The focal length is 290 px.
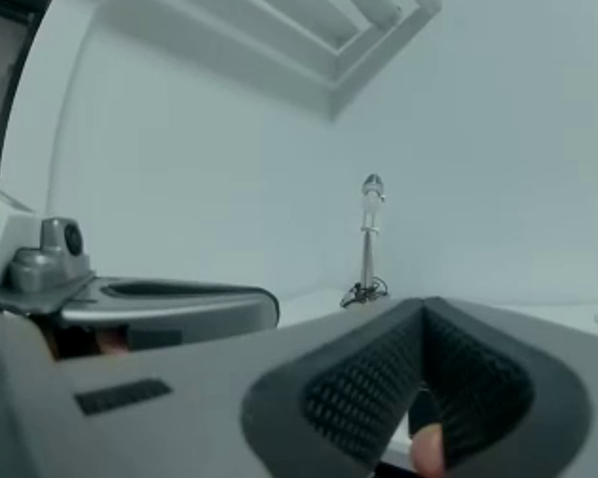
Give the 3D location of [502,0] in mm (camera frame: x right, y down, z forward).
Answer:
(664, -840, 600)

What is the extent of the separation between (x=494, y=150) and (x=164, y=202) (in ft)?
3.24

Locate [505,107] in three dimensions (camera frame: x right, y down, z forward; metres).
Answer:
(0.632, -0.398, 0.667)

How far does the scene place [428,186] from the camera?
0.90 m

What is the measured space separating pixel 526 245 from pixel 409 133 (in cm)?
57.2

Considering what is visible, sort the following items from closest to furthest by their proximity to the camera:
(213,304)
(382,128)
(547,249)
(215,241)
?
1. (213,304)
2. (547,249)
3. (215,241)
4. (382,128)

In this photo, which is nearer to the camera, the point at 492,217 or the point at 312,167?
the point at 492,217

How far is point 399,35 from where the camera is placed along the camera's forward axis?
932 millimetres

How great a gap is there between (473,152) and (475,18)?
0.54 metres

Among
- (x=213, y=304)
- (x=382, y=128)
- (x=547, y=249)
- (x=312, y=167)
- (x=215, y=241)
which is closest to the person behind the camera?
(x=213, y=304)

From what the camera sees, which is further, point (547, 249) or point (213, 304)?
point (547, 249)

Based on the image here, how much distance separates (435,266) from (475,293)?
0.527 feet

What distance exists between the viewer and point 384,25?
97.4 centimetres

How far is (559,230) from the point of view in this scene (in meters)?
0.60

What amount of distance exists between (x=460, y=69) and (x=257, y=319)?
1027 mm

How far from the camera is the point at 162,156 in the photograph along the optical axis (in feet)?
2.64

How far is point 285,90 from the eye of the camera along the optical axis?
3.421 ft

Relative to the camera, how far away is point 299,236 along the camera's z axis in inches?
44.77

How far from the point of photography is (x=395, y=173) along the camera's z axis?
99.3 centimetres

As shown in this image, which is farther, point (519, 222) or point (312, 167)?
point (312, 167)

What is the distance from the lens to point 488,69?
2.254ft

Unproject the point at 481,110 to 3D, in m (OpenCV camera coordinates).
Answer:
(0.573, -0.403, 0.729)

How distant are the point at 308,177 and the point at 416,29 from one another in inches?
29.83
